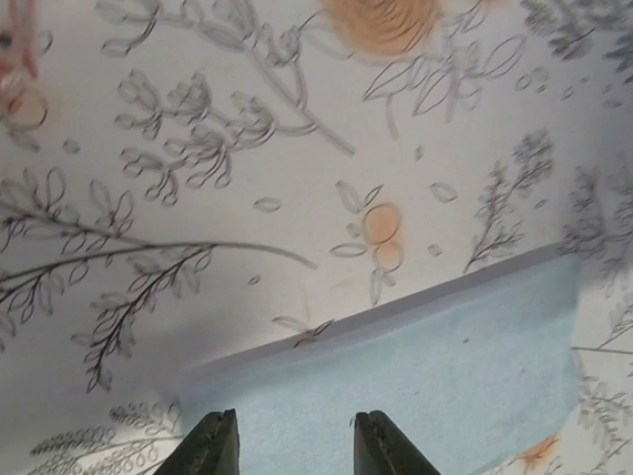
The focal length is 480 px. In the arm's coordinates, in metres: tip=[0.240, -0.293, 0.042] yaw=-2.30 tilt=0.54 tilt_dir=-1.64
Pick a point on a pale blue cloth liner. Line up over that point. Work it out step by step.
Pale blue cloth liner: pixel (479, 394)
Going straight down, the gripper lands at: (240, 381)
Gap right in the image ≈ 0.084 m
Gap up in the image ≈ -0.019 m
Image right, in the arm's axes = (cos(yaw), sin(yaw)) = (cos(-2.30), sin(-2.30)) = (-0.666, -0.746)
Image up, in the arm's axes = (-sin(yaw), cos(yaw)) = (0.746, -0.666)
Move = gap right · image right + gap up · image up = 0.084 · (-0.666, -0.746) + (-0.019) · (0.746, -0.666) = (-0.070, -0.050) m
Goal = tip + move = (0.240, -0.293) + (-0.070, -0.050) = (0.170, -0.343) m
Length of the move = √((-0.070)² + (-0.050)²) = 0.086 m
Lined up before moving (within 0.02 m)? 0.086 ≥ 0.02, so no
